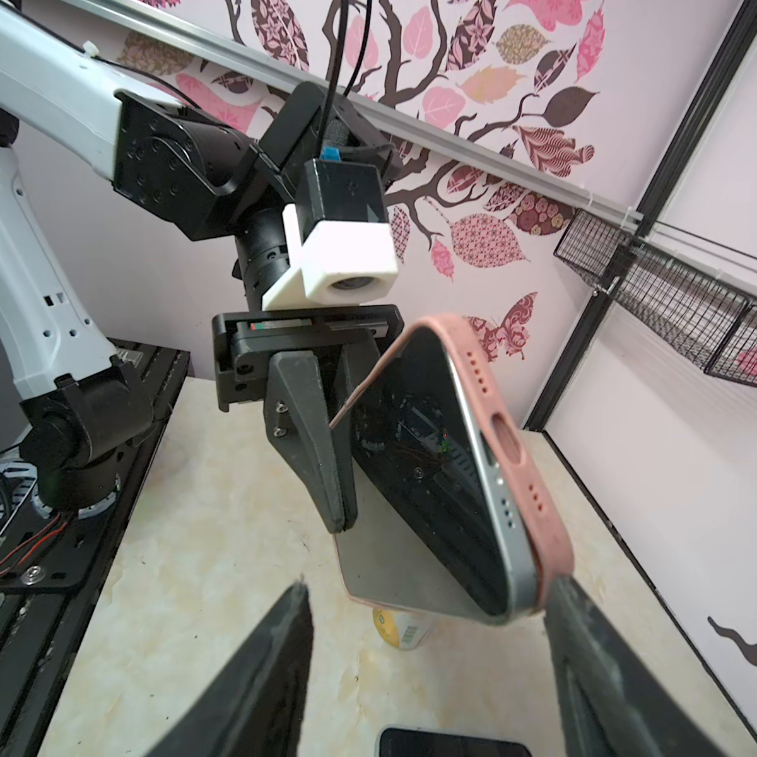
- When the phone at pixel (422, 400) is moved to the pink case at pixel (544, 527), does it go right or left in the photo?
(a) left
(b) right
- b
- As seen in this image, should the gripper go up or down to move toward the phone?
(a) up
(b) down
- a
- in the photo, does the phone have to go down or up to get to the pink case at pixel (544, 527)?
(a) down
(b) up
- a
